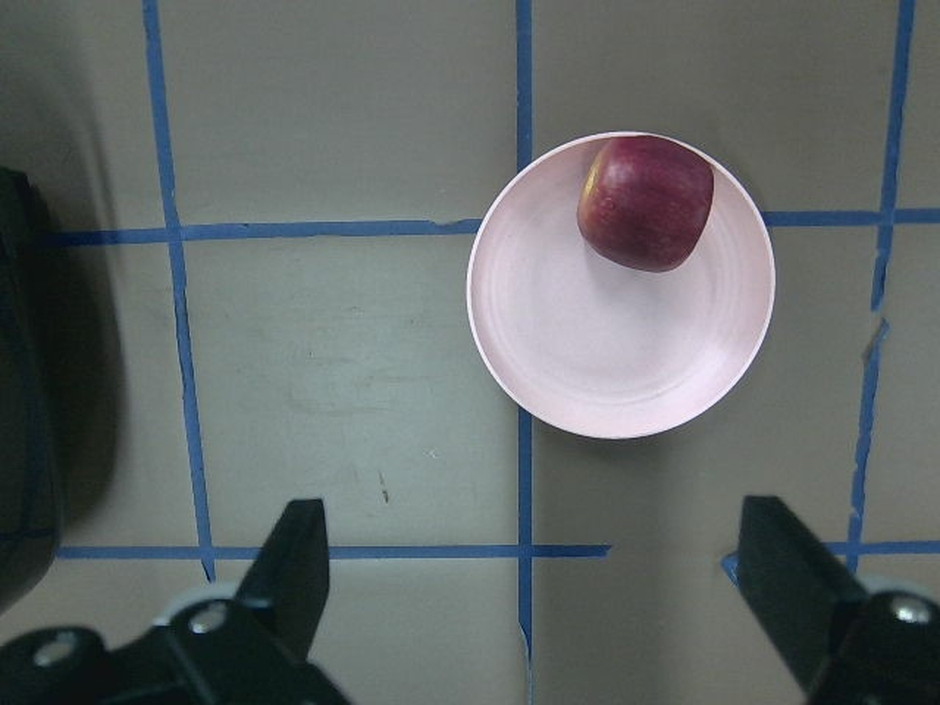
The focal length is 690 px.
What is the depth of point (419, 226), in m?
0.465
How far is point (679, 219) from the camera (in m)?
0.379
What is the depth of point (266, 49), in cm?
44.4
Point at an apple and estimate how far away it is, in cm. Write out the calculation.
Location: (644, 206)
Edges: (623, 265), (667, 140)
Size in pixels = sqrt((667 - 623)**2 + (265 - 140)**2) = 133 px
Real size ~ 7.4 cm
Distance = focal length * real size / size in pixels = 690 * 7.4 / 133 = 38.4 cm
